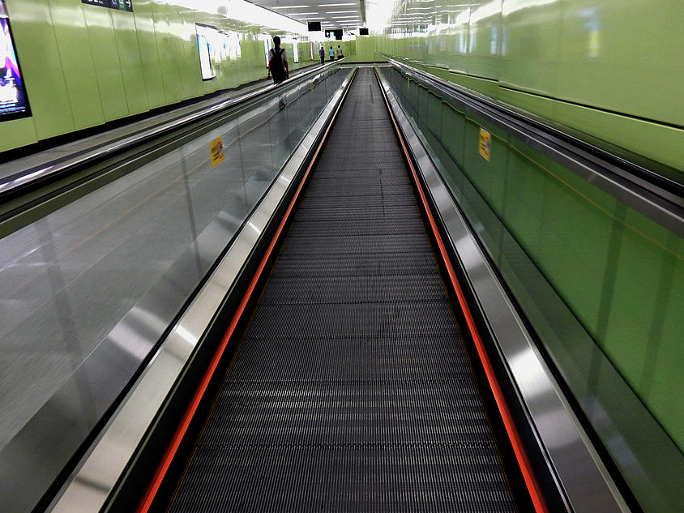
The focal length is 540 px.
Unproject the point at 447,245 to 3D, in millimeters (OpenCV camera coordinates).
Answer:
(895, -95, 4522)

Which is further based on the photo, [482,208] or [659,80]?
[482,208]

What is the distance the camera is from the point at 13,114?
355 inches

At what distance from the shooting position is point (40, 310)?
13.7ft

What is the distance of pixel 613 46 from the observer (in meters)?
2.13

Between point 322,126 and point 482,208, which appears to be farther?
point 322,126

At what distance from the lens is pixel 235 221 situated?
4763 millimetres

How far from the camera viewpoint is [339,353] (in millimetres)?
3366

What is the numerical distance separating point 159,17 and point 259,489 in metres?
15.8

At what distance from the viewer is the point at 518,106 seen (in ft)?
12.1

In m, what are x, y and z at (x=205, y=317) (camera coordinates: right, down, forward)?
(-0.84, 0.37, 3.30)

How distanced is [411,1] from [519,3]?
36.0 feet

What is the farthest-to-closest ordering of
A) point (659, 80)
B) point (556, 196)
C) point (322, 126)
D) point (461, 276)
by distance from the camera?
point (322, 126), point (461, 276), point (556, 196), point (659, 80)

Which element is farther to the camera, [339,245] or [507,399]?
[339,245]

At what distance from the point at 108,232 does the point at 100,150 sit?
4.36 metres

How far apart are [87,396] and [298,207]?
166 inches

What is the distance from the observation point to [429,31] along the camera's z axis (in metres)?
9.71

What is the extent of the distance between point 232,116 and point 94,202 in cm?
299

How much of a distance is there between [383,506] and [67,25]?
1154 cm

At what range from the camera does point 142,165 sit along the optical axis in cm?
271

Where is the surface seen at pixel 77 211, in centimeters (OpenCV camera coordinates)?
(-358, -61, 733)

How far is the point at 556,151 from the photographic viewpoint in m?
2.24

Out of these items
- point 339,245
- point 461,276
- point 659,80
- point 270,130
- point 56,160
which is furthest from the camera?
point 270,130
